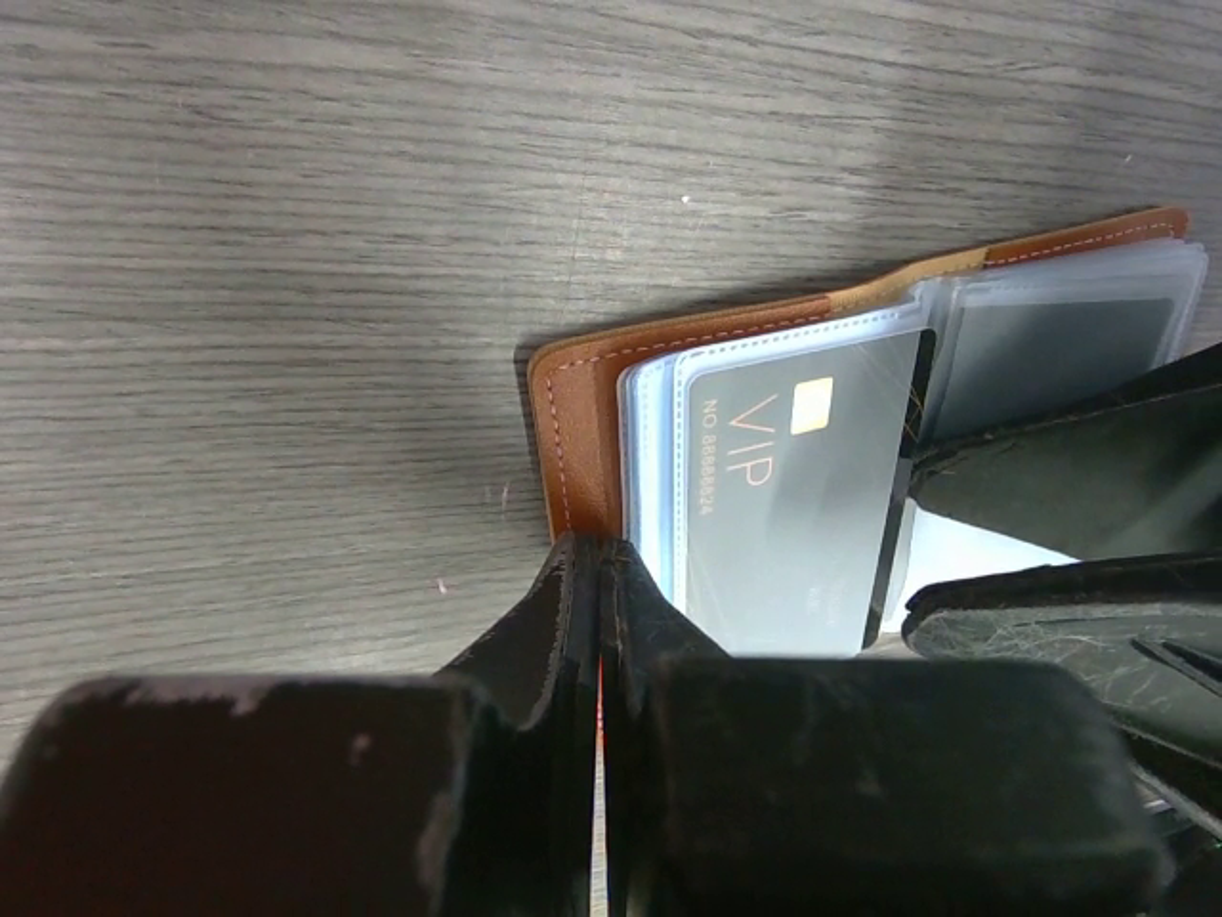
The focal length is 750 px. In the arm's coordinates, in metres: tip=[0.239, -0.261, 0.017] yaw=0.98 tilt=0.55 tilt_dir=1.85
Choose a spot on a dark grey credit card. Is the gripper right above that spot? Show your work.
Dark grey credit card: at (799, 440)
Where the gripper would land: (585, 539)
Offset right in the image ≈ 0.042 m
Offset up in the image ≈ 0.020 m
Image right, in the arm's axes = (cos(yaw), sin(yaw)) = (cos(0.98), sin(0.98)) = (0.557, 0.830)
Image up, in the arm's axes = (-sin(yaw), cos(yaw)) = (-0.830, 0.557)
Move = offset right * image right + offset up * image up = 0.042 * (0.557, 0.830) + 0.020 * (-0.830, 0.557) = (0.007, 0.046) m
New position = tip + move = (0.239, -0.261) + (0.007, 0.046) = (0.246, -0.215) m
Length of the move = sqrt(0.007^2 + 0.046^2) = 0.047 m
Lined up (within 0.02 m)? 0.047 >= 0.02, so no
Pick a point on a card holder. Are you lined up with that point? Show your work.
Card holder: at (575, 373)
Where the gripper would land: (585, 539)
Offset right in the image ≈ -0.003 m
Offset up in the image ≈ 0.037 m
Image right, in the arm's axes = (cos(yaw), sin(yaw)) = (cos(0.98), sin(0.98)) = (0.557, 0.830)
Image up, in the arm's axes = (-sin(yaw), cos(yaw)) = (-0.830, 0.557)
Move = offset right * image right + offset up * image up = -0.003 * (0.557, 0.830) + 0.037 * (-0.830, 0.557) = (-0.032, 0.018) m
New position = tip + move = (0.239, -0.261) + (-0.032, 0.018) = (0.207, -0.243) m
Length of the move = sqrt((-0.032)^2 + 0.018^2) = 0.037 m
Lined up (within 0.02 m)? 0.037 >= 0.02, so no
